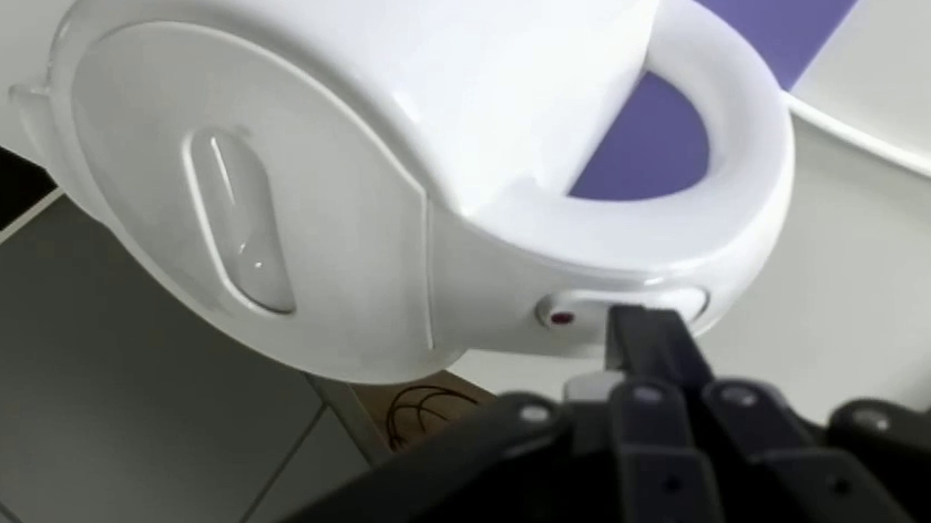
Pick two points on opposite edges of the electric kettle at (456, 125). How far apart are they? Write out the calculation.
Actual span ≈ 20.2 cm
Endpoints: (27, 125), (789, 125)
Apparent span = 789 - 27 = 762 px
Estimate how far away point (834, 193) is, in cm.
33.8
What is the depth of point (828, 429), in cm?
12.4
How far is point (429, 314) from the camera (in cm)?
19.6
